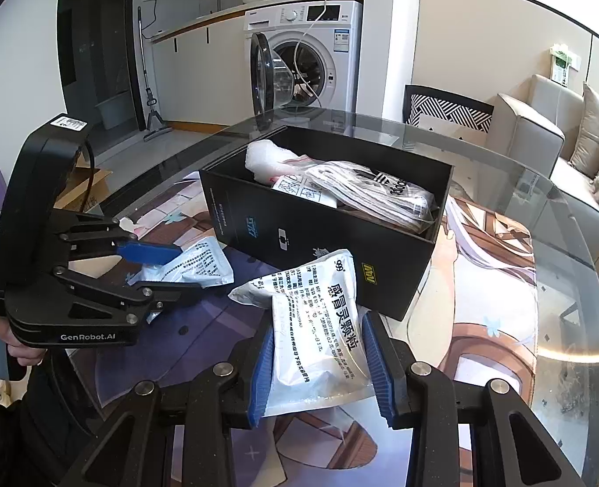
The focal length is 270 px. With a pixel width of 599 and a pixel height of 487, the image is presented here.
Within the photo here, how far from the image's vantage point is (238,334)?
0.566ft

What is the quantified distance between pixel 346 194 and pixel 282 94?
0.99 meters

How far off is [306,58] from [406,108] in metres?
0.69

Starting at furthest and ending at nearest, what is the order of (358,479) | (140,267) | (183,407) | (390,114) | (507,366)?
(390,114) → (140,267) → (507,366) → (358,479) → (183,407)

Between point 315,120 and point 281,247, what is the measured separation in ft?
1.48

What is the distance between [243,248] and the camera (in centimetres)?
22.7

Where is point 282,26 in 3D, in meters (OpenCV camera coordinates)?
(-0.101, -0.998, 0.940)

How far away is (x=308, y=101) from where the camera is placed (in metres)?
1.15

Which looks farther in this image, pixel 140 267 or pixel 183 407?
pixel 140 267

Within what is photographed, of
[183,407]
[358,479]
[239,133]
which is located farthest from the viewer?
[239,133]

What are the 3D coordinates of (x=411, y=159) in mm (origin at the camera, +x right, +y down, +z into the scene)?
(97, -75, 214)

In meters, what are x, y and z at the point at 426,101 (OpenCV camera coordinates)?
(0.719, -0.838, 1.279)

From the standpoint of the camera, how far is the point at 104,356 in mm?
153

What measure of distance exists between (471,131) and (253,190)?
1.59m

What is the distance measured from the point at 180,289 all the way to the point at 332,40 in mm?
1165

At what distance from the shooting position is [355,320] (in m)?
0.12

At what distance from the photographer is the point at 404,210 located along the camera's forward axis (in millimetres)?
176

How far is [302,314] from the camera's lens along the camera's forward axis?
0.396ft

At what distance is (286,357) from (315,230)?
8.2 centimetres

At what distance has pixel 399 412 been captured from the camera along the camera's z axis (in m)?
0.06

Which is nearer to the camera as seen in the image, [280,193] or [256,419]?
[256,419]

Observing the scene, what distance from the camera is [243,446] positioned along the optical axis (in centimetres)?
11.6

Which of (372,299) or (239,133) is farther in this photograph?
(239,133)
